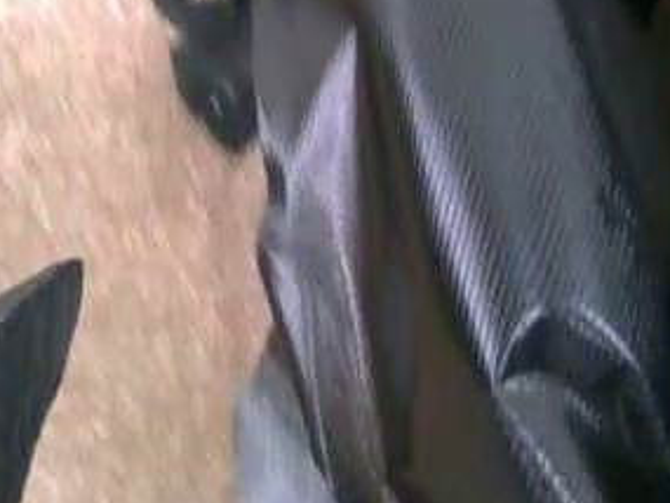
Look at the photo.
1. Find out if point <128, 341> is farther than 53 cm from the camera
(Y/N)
N
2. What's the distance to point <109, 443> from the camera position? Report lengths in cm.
34.7 cm
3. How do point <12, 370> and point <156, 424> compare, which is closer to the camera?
point <12, 370>
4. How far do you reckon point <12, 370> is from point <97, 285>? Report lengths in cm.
28.0 cm
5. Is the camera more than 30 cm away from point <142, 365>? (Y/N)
Y
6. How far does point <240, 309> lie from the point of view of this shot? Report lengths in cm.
38.4 cm
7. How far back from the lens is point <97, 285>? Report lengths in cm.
37.3 cm
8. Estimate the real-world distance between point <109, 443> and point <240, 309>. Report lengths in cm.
8.1 cm
